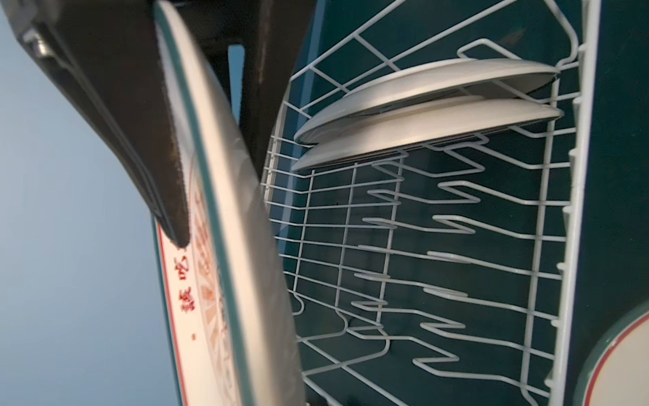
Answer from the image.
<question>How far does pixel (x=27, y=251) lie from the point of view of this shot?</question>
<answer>16.3in</answer>
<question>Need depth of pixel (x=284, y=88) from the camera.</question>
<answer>4.3in</answer>
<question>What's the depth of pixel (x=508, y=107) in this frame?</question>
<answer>7.5in</answer>
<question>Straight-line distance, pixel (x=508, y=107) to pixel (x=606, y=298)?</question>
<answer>5.8in</answer>
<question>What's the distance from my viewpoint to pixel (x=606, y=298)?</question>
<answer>9.5in</answer>
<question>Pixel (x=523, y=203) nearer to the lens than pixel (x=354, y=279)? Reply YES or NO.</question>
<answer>YES</answer>
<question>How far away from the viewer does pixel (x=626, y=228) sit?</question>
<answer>9.6in</answer>
